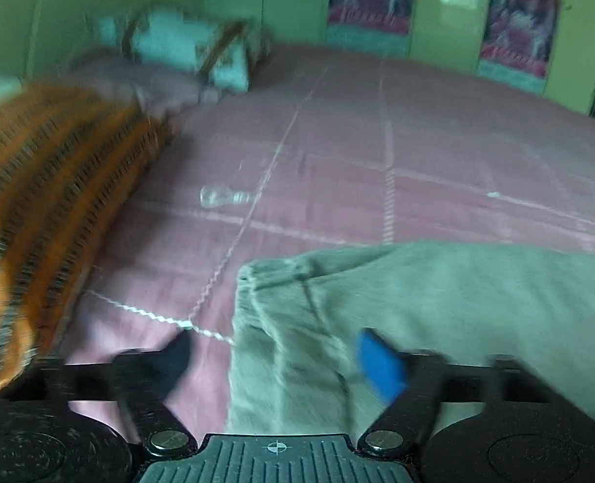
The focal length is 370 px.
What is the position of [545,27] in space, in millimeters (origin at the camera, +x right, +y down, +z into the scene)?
(1237, -1048, 1254)

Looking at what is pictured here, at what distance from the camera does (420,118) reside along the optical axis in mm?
637

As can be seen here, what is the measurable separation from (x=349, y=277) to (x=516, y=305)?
0.17 meters

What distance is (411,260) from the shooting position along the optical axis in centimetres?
32.8

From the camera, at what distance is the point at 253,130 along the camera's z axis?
1.716 ft

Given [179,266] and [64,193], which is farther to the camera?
[179,266]

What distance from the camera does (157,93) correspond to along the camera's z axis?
1.881 feet

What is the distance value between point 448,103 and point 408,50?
0.99 meters

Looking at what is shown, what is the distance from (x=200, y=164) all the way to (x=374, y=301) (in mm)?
286

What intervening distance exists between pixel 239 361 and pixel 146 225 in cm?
19.7

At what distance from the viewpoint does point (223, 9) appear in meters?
1.49

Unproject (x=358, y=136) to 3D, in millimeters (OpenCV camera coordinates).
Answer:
(93, -159, 537)

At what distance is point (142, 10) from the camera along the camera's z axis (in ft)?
1.98

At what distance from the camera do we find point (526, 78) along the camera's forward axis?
1455mm

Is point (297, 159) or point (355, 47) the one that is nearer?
point (297, 159)

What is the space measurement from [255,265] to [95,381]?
0.21m

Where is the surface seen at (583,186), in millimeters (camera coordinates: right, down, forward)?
(541, -106, 529)

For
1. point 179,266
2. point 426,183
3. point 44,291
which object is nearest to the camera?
point 44,291

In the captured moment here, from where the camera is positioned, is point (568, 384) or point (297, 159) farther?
point (297, 159)

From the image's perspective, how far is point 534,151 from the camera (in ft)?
1.98

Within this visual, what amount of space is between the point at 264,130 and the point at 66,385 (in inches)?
19.65

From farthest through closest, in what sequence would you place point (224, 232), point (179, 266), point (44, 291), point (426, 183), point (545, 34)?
1. point (545, 34)
2. point (426, 183)
3. point (224, 232)
4. point (179, 266)
5. point (44, 291)

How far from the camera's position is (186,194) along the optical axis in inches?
15.83
